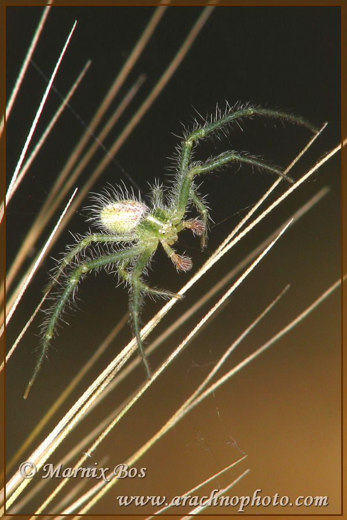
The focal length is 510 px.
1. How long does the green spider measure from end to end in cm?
1.7
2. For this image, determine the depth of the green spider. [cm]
2.4
